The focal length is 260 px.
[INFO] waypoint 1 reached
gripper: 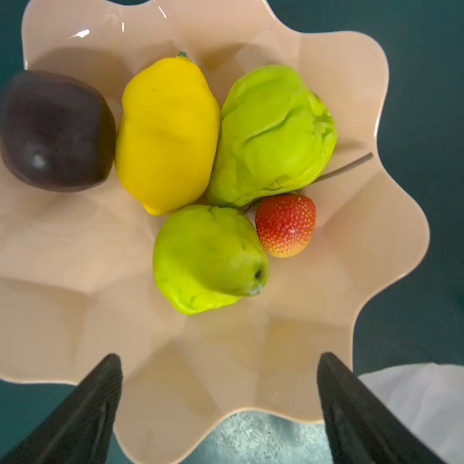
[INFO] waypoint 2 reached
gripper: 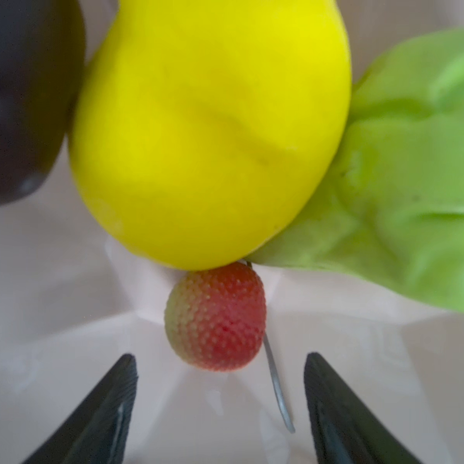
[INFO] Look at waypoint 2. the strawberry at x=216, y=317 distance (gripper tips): 28 millimeters
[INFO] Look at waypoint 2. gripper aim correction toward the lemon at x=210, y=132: left: 1 millimeter, then up: 80 millimeters
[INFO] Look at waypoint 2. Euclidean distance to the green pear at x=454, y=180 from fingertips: 87 millimeters
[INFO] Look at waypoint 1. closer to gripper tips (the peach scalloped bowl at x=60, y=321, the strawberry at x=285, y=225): the strawberry
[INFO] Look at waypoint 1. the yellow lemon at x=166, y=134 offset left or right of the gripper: left: 27 millimeters
